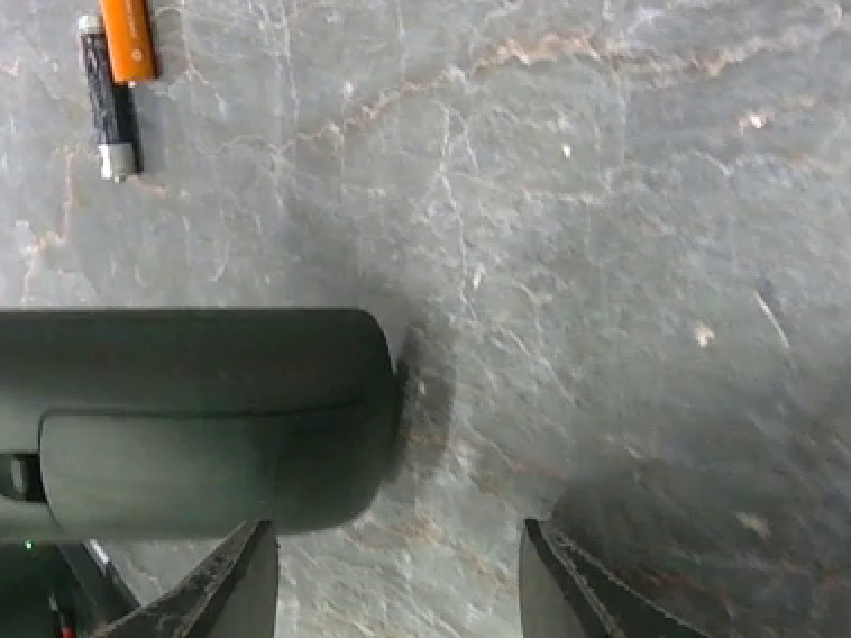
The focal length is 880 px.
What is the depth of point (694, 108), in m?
0.109
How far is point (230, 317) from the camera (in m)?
0.154
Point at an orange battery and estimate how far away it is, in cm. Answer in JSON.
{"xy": [122, 28], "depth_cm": 21.5}
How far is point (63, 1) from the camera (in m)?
0.261
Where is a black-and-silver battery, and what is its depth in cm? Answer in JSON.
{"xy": [111, 99], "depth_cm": 23.6}
